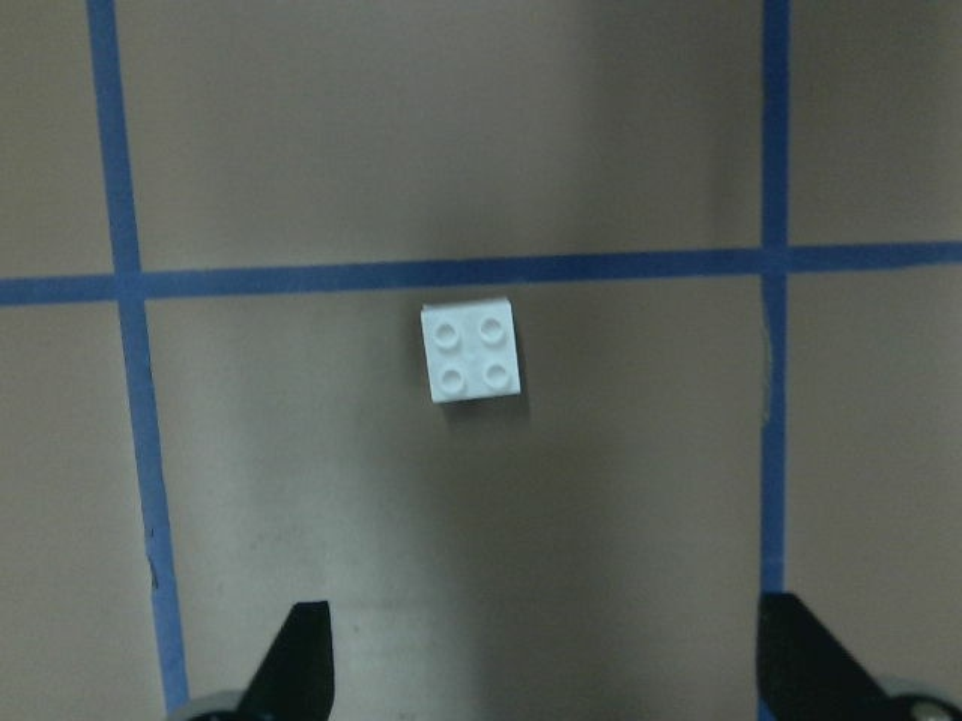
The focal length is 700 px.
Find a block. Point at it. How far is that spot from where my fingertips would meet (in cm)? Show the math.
Where the fingertips would meet: at (539, 613), depth ~ 16.0 cm
Block: at (474, 355), depth ~ 24.3 cm
Ahead = object depth - fingertip depth = 24.3 - 16.0 = 8.3 cm
Right of the fingertips ~ -1.6 cm
Down from the fingertips ~ -6.0 cm
Straight-line distance = sqrt(ahead**2 + right**2 + down**2) = sqrt(8.3**2 + (-1.6)**2 + (-6.0)**2) = 10.4 cm
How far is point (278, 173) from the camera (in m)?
0.251
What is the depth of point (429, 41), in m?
0.246
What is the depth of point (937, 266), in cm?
26.4
